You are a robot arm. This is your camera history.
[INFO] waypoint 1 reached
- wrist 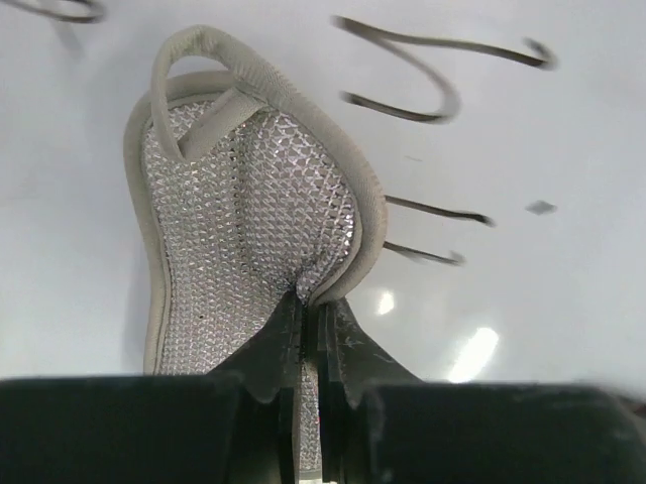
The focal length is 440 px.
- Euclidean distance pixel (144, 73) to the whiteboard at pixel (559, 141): 13.4 cm.
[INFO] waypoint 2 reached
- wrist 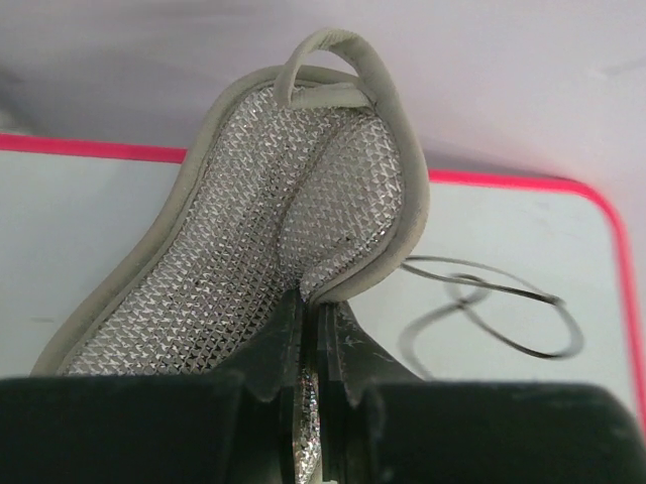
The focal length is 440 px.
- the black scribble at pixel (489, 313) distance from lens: 18.4 cm.
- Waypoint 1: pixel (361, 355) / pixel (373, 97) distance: 8.4 cm.
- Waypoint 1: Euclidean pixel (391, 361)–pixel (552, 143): 9.4 cm.
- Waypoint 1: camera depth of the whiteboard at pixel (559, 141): 13.5 cm.
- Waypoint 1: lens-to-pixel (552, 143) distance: 13.5 cm.
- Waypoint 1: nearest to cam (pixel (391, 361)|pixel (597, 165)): Pixel (391, 361).
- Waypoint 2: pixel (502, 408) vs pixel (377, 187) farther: Pixel (377, 187).
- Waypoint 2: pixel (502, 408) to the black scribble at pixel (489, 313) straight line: 16.3 cm.
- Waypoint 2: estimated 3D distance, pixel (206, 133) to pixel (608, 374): 19.4 cm.
